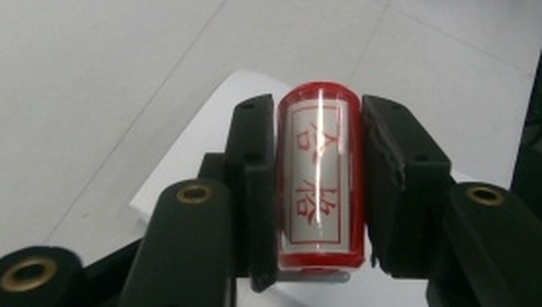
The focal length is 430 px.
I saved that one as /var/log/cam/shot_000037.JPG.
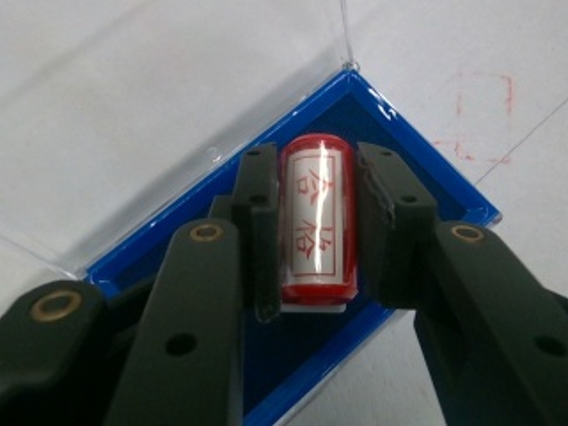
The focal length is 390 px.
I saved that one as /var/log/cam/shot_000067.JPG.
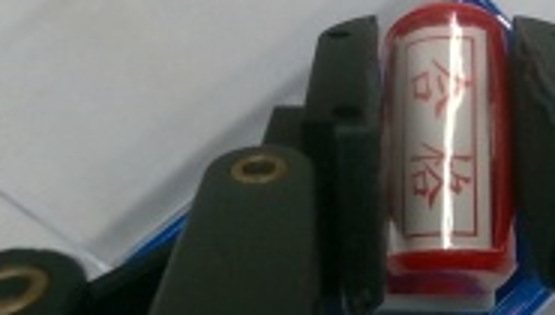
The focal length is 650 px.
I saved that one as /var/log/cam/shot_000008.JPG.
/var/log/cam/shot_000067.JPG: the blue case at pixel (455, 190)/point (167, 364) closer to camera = point (167, 364)
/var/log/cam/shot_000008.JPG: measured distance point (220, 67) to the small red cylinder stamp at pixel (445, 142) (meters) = 0.129
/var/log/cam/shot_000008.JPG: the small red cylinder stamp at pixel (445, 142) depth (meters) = 0.100
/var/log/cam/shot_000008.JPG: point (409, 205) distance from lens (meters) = 0.100
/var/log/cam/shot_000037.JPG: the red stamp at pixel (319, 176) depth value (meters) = 0.102
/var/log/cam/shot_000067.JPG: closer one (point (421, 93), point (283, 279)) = point (283, 279)
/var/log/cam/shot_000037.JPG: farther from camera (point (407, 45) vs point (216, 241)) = point (407, 45)
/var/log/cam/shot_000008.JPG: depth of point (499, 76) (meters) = 0.104
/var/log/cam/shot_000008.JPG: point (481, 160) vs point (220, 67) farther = point (220, 67)
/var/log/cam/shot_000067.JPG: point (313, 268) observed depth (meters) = 0.099
